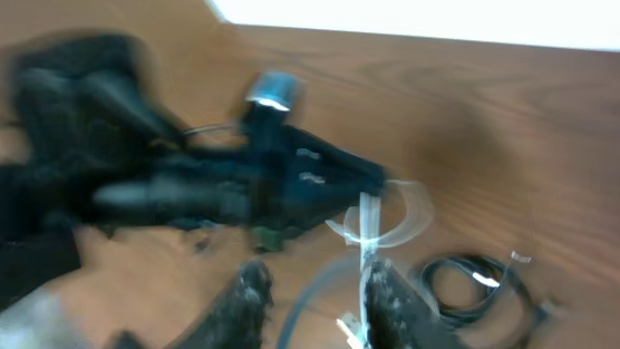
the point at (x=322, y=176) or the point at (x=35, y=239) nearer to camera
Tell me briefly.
The point at (x=35, y=239) is in front.

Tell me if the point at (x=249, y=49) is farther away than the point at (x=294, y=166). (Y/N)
Y.

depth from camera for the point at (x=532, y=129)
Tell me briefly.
It's about 525 mm away.

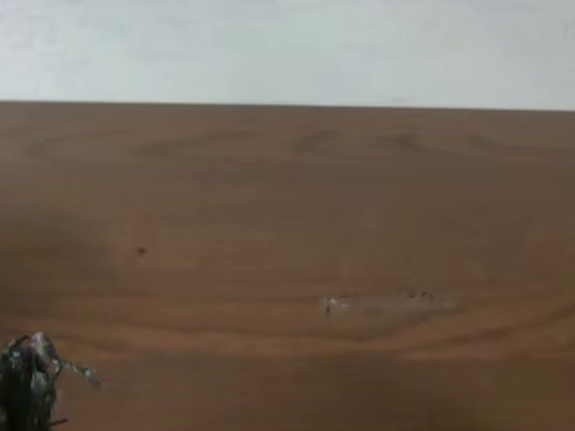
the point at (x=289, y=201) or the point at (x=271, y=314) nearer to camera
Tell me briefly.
The point at (x=271, y=314) is in front.

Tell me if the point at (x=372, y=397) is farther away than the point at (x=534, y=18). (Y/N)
N.

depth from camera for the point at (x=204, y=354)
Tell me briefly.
It's about 330 mm away.

